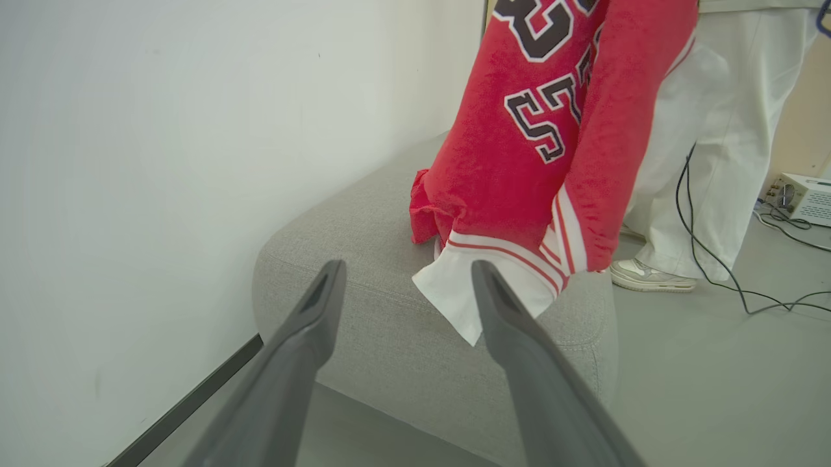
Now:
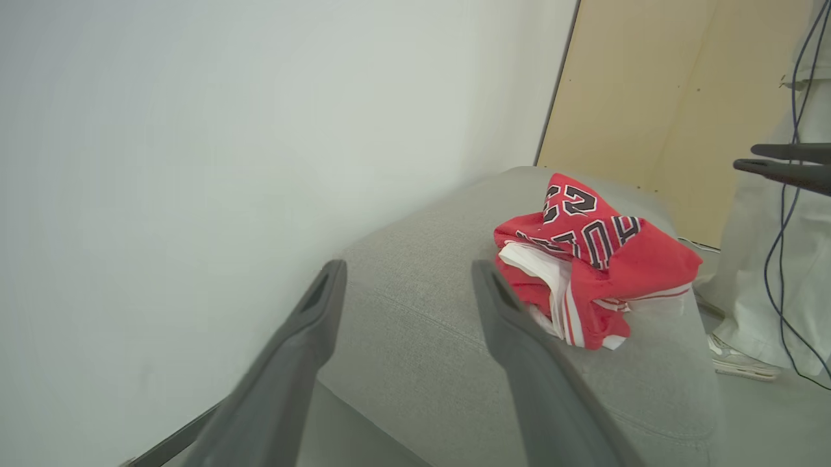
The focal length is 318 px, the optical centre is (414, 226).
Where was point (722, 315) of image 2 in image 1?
[644, 240]
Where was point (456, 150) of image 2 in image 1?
[384, 123]
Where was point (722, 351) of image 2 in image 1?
[644, 272]
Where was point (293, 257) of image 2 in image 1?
[227, 250]
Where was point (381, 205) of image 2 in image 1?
[313, 187]
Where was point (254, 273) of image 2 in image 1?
[189, 271]
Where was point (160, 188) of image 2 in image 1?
[69, 203]
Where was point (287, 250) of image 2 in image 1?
[220, 244]
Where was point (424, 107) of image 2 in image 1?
[340, 84]
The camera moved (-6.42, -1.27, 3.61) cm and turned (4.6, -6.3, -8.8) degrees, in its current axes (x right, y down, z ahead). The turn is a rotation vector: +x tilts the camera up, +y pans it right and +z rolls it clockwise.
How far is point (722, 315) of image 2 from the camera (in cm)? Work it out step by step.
Same point in image 1: (644, 240)
Lens distortion: too large to triangulate
Depth: about 81.3 cm
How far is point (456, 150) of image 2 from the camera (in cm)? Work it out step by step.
Same point in image 1: (384, 123)
Lens distortion: small
Corrected for the turn = (384, 123) rotated by (-4.6, 6.3, 8.8) degrees = (433, 150)
Shift in x = 433 - 456 = -23 px
Pixels from centre = 433 - 414 = 19 px
Depth = (focal length * move right - pixels from centre * move ahead) / shift = (318 * (-6.42) - 19 * 3.61) / (-23) = (-2041.56 - 68.59) / (-23) = -2110.15 / (-23) = 91.7 cm
